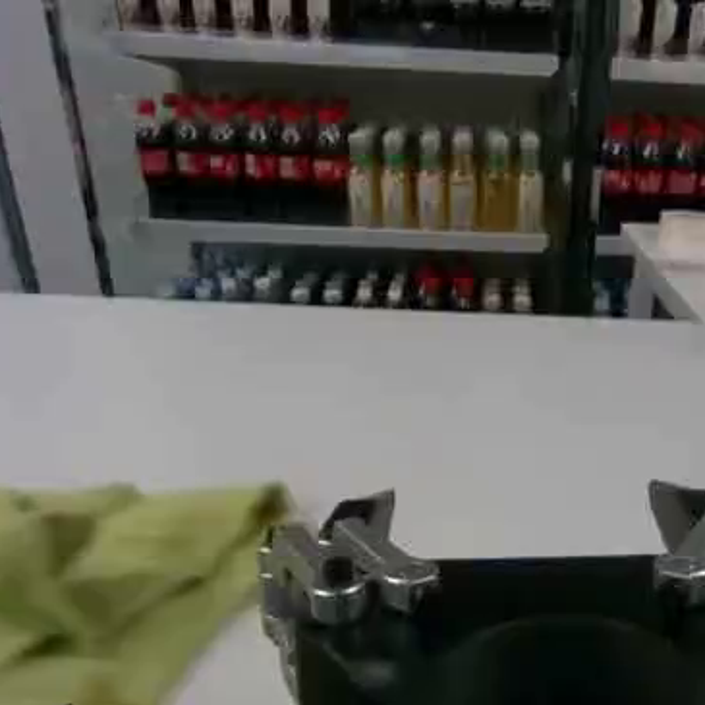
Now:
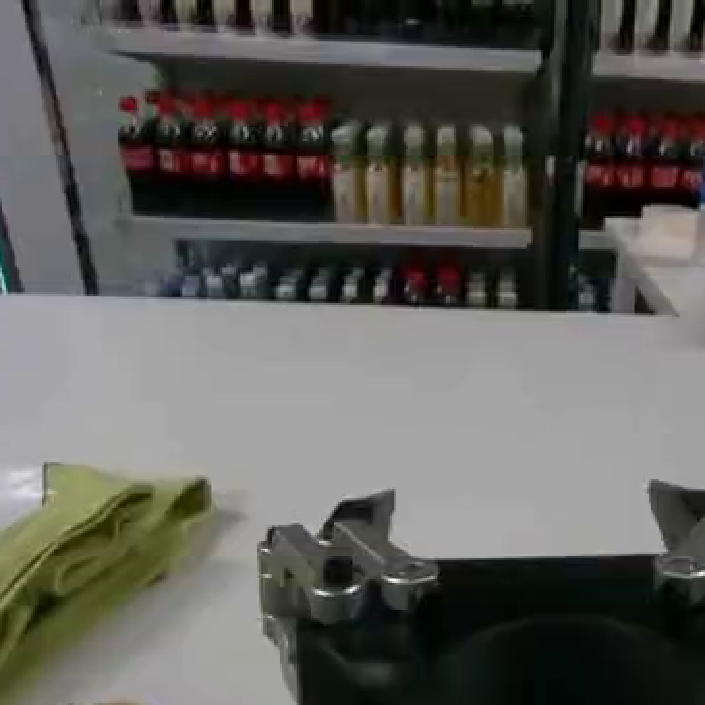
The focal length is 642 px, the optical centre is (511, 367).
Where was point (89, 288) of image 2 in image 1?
[105, 292]
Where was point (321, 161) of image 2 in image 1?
[337, 164]
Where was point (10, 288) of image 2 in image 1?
[25, 290]
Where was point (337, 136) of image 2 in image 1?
[353, 139]
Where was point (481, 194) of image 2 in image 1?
[497, 198]
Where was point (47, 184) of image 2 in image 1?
[65, 187]
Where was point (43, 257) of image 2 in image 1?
[60, 259]
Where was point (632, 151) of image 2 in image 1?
[649, 156]
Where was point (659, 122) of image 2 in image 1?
[677, 127]
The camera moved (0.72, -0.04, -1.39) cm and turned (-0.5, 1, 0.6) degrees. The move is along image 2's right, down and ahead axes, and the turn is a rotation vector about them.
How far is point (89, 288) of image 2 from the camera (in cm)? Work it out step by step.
In image 1: (105, 292)
Lens distortion: small
Without the rotation = (105, 292) rotated by (0.5, -1, -0.6) degrees = (88, 290)
Parallax in y = 290 - 288 = 2 px, too small to triangulate
Estimated depth ≈ 130.1 cm
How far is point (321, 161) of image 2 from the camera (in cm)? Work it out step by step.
In image 1: (337, 164)
Lens distortion: small
Without the rotation = (337, 164) rotated by (0.5, -1, -0.6) degrees = (322, 159)
Parallax in y = 159 - 161 = -2 px, too small to triangulate
Estimated depth ≈ 133.8 cm
